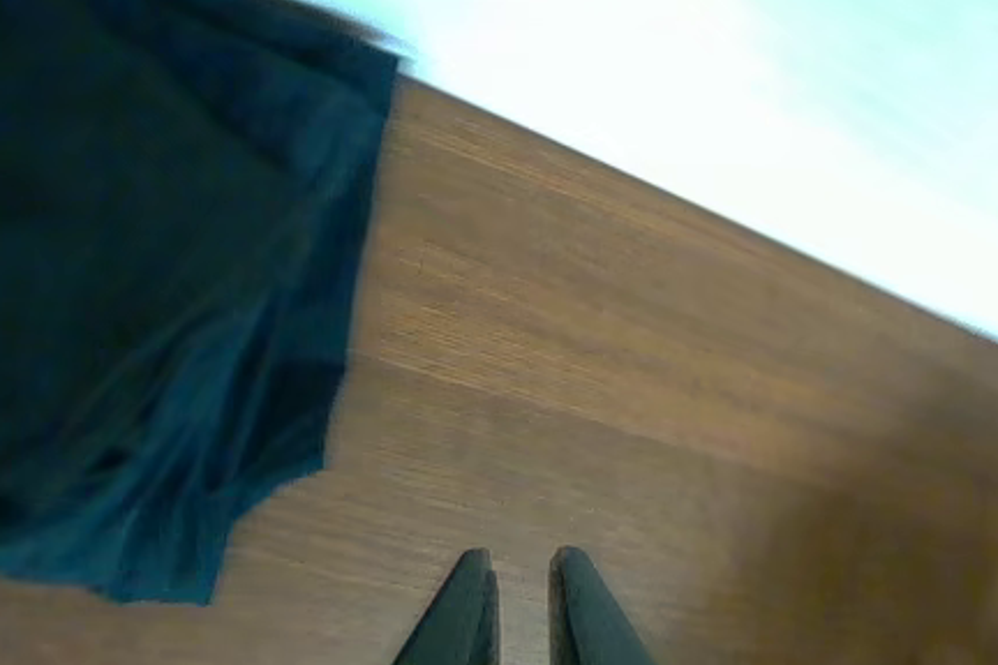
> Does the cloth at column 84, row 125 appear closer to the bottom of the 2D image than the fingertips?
No.
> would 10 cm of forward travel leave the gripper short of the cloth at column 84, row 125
Yes.
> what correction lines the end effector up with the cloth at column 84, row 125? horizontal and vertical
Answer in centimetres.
left 15.8, up 1.9
